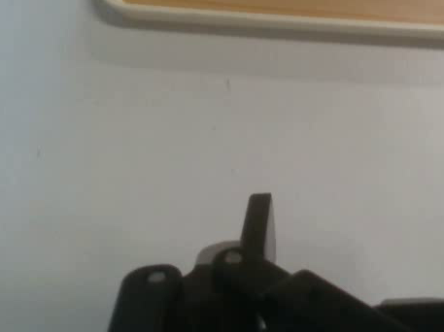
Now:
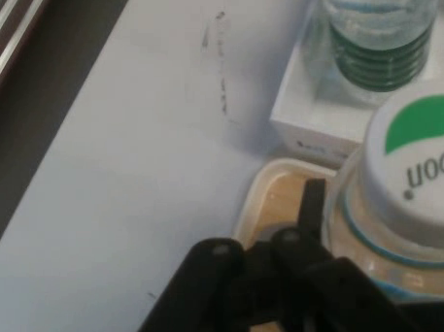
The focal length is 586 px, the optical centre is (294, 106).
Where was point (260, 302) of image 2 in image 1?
moved
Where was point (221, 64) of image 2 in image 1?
out of view
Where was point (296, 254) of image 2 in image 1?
on the gripper
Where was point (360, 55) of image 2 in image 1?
out of view
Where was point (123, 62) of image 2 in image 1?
out of view
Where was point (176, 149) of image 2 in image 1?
out of view
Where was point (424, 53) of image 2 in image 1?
out of view
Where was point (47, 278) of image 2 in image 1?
out of view
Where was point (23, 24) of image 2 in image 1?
out of view
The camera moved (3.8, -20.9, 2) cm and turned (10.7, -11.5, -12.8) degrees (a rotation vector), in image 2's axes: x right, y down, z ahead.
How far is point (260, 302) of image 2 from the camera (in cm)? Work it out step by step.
Match in image 1: it moved, so can't triangulate
Estimated depth ≈ 12.9 cm
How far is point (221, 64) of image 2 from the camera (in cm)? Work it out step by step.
Match in image 1: out of view, so can't triangulate
Estimated depth ≈ 42.4 cm
